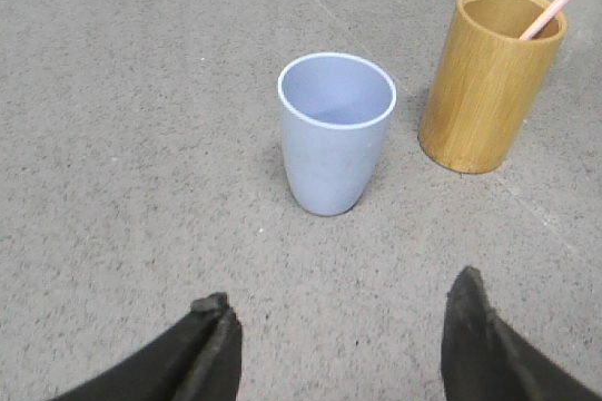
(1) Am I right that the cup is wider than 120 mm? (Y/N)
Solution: N
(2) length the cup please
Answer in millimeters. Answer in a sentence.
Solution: Tip to tip, the cup measures about 120 mm.
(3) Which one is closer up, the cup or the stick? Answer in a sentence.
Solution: In the comparison between the cup and the stick, the closer to the camera is the cup.
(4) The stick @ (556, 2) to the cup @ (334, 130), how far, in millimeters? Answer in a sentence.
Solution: The 3D distance between the stick and the cup comes to 202 mm.
